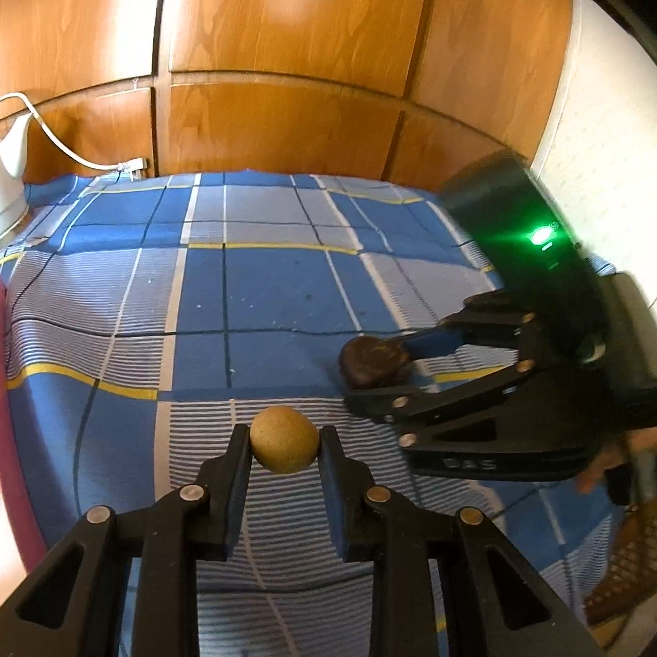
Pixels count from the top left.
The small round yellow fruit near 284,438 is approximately 25 millimetres in width.
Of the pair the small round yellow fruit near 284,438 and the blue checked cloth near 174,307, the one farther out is the blue checked cloth.
